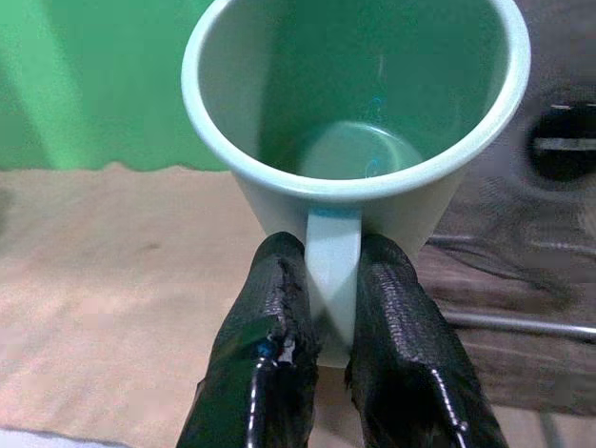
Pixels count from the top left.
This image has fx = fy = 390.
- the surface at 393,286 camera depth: 7 centimeters
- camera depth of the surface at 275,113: 15 centimeters
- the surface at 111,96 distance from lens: 41 centimeters
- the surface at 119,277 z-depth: 30 centimeters
